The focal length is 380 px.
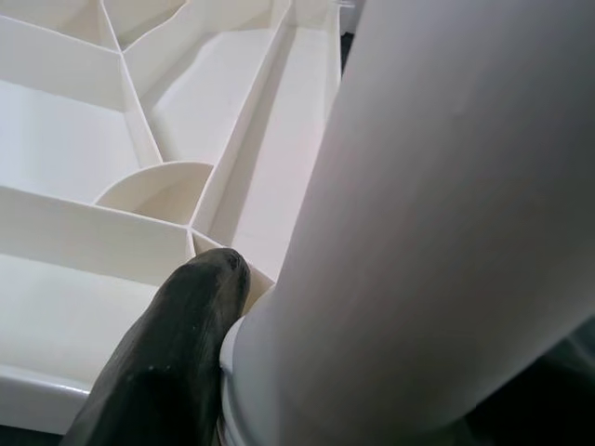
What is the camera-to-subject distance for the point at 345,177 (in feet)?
0.218

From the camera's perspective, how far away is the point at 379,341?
0.063 metres

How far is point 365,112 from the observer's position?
64 mm

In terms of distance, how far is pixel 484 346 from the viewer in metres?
0.063

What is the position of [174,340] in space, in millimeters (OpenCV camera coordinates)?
(-20, 19, 60)

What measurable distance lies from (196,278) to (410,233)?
0.040 metres

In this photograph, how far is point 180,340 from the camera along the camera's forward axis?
6.0 centimetres

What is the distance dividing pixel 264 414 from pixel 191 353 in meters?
0.016

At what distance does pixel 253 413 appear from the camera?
0.203ft

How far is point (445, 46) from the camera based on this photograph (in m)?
0.053

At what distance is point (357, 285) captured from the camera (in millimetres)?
63

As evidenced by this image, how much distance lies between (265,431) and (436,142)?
0.171 ft

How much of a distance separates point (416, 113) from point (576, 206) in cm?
2.5

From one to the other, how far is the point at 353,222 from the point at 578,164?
0.104ft

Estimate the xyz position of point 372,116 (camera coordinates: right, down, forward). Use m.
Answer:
(0.012, -0.017, 0.063)

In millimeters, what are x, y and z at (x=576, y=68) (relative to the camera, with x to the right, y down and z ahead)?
(32, -17, 44)

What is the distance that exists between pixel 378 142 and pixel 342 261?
0.021 meters

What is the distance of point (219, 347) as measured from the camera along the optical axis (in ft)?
0.228
